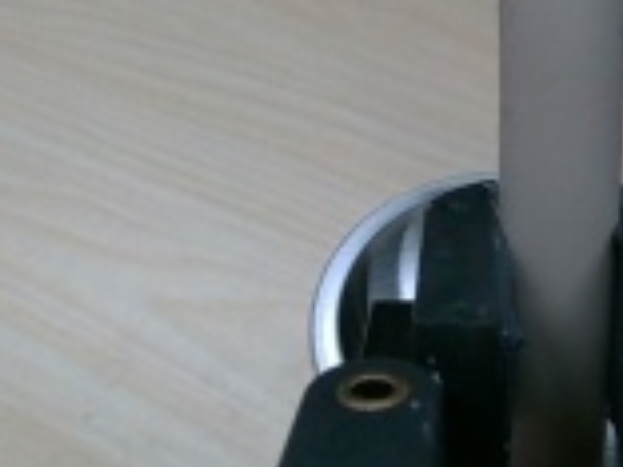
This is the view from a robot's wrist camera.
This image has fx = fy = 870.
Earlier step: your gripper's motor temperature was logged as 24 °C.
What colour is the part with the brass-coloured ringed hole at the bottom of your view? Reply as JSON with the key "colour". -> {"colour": "black"}
Identify whichever of the spot at pixel (561, 17) and the spot at pixel (373, 5) lies farther from the camera. -> the spot at pixel (373, 5)
camera to the spot at pixel (1, 357) distance pls -> 12.2 inches
Let me know the depth of the spot at pixel (557, 65). -> 3.1 inches
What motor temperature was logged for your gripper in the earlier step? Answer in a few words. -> 24 °C
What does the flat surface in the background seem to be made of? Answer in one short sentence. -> It seems to be made of light wood or a wood-effect laminate.
How far into the scene is the spot @ (561, 25), counting from the camera? -> 3.0 inches
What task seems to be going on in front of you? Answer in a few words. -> Unclear from this view
